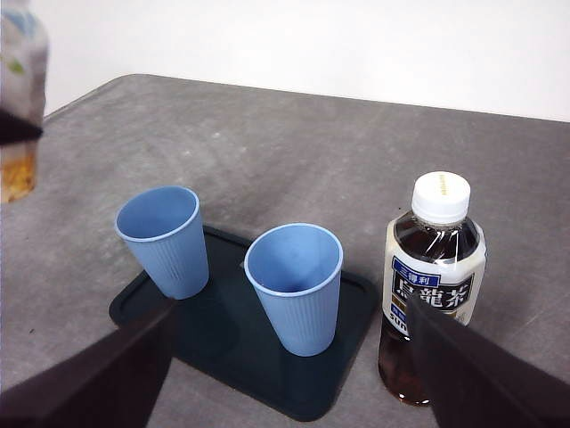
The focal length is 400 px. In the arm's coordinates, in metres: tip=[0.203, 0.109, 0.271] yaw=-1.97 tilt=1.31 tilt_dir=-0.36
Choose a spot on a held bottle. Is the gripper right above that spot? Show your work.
Held bottle: at (18, 98)
Going straight down, the gripper lands: below the picture
Error right in the picture ≈ -0.142 m
Error up in the picture ≈ 0.127 m
Picture right, in the arm's axes = (cos(yaw), sin(yaw)) = (cos(-1.97), sin(-1.97)) = (-0.389, -0.921)
Picture up, in the arm's axes = (-sin(yaw), cos(yaw)) = (0.921, -0.389)
Move = error right × picture right + error up × picture up = -0.142 × (-0.389, -0.921) + 0.127 × (0.921, -0.389) = (0.172, 0.081) m
Goal = tip + move = (0.203, 0.109) + (0.172, 0.081) = (0.375, 0.190) m
Distance to move = √(0.172² + 0.081²) = 0.190 m
Lined up (within 0.02 m)? 0.190 ≥ 0.02, so no
